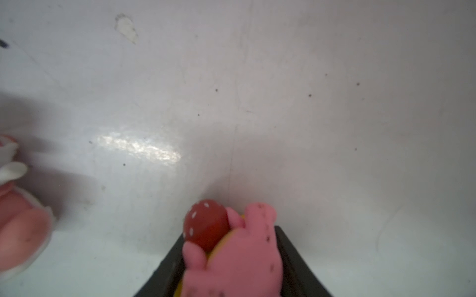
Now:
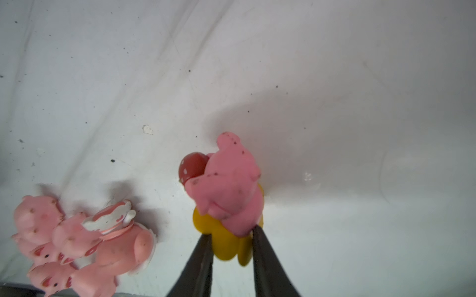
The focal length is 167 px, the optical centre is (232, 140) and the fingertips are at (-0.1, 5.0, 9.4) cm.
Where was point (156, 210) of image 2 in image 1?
[75, 178]
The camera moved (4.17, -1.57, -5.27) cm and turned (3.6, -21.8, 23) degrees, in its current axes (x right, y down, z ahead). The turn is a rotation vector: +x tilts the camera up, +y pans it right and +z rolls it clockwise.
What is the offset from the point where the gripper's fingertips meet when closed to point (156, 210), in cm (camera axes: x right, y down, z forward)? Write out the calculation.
Match in image 1: (75, 178)
Lens distortion: small
With the camera's turn undone = (75, 178) rotated by (-3.6, 21.8, -23) degrees = (185, 217)
Disparity in x = 185 - 156 = 29 px
Pixels from centre = 185 - 232 = -47 px
Depth = (focal length * move right - pixels from centre * move ahead) / disparity = (167 * 4.17 - (-47) * (-5.27)) / 29 = (696.39 - 247.69) / 29 = 448.7 / 29 = 15.5 cm
Right of the camera ~ -7.0 cm
Down from the camera ~ 6.1 cm
From the fingertips = (right, down, depth) - fingertips = (-7.0, 6.1, 15.5) - (-0.1, 5.0, 9.4) = (-6.9, 1.1, 6.1) cm
Between the fingers? no
